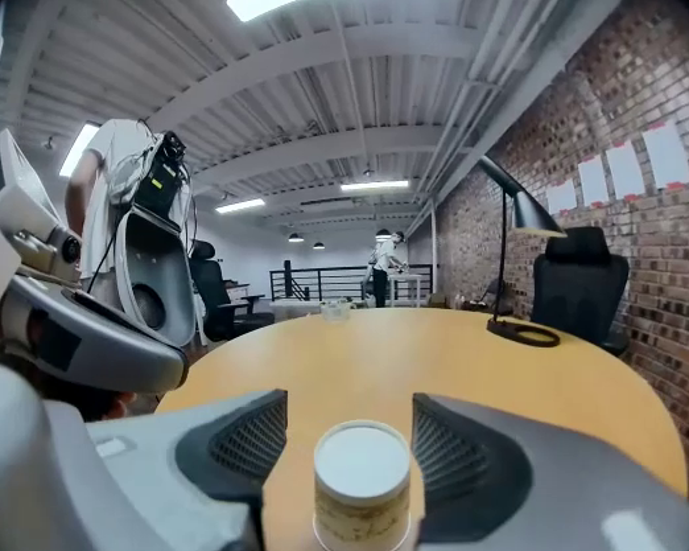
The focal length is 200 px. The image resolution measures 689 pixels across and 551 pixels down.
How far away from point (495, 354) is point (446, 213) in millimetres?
4279

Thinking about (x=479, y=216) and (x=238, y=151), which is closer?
(x=479, y=216)

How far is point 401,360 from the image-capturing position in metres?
0.38

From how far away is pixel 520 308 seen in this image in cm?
160.7

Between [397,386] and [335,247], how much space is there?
4.79 meters

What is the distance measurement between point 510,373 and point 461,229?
3.57 meters

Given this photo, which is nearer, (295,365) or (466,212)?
(295,365)

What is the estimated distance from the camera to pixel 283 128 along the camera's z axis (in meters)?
2.60

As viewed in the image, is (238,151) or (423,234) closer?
(238,151)

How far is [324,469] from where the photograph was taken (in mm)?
77

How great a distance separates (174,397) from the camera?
23.2cm

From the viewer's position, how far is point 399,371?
1.093 feet

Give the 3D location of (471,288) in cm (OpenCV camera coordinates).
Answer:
(201.8, 18.2, 283.7)

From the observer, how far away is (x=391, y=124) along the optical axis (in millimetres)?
2599

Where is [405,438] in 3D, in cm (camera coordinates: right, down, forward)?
(6.9, 18.2, 17.7)

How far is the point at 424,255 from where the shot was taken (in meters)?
4.90

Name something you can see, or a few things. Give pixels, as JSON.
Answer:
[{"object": "cup", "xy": [362, 493]}]

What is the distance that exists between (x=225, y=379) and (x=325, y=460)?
12.55 inches
